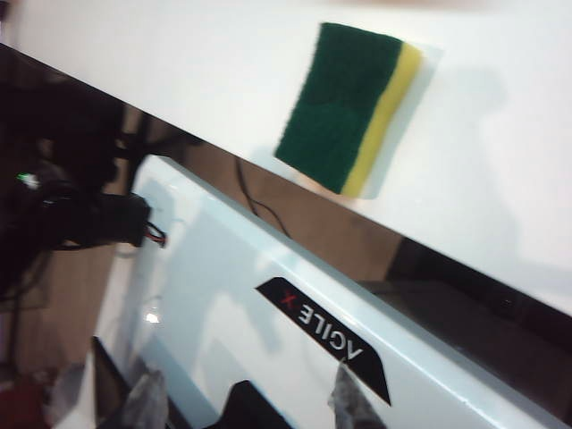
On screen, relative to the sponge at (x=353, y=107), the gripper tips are lower.
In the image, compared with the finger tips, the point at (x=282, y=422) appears lower.
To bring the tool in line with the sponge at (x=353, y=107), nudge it right.
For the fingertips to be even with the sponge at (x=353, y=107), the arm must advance 20.3 centimetres.
